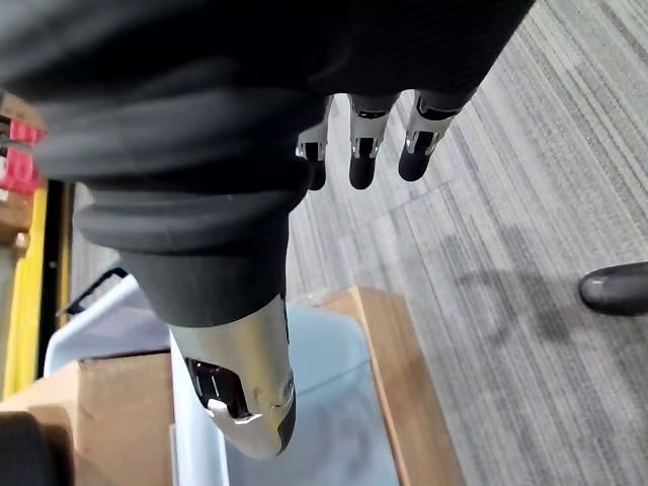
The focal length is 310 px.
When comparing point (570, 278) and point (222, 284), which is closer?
point (222, 284)

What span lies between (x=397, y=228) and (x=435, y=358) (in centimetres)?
28.0

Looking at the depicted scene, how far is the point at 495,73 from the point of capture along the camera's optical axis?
2.010 feet

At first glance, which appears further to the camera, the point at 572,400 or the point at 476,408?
the point at 476,408

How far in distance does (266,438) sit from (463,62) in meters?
0.107

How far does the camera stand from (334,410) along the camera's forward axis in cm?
40.7

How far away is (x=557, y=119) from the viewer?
53.9 cm

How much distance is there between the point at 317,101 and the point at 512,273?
0.598m

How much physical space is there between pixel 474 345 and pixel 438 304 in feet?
0.309

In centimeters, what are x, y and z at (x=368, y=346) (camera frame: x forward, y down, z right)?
(53.7, 16.4, 9.0)

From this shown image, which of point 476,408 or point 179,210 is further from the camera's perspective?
point 476,408

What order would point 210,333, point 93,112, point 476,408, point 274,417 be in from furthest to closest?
1. point 476,408
2. point 274,417
3. point 210,333
4. point 93,112

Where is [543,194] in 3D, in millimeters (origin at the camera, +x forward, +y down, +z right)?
(533, -102, 394)

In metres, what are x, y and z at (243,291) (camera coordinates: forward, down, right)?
(0.063, 0.008, -0.015)

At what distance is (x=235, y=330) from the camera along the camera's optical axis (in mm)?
66

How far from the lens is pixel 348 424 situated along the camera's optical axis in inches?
16.49

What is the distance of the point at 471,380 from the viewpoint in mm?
550

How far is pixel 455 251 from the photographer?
60.0 centimetres

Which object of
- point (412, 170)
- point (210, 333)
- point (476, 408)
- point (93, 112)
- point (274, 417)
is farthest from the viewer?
point (476, 408)

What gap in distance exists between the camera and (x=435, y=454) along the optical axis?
56.0cm

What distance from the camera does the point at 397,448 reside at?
0.483 metres

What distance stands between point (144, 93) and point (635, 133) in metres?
0.701

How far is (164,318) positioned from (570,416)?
24.75 inches
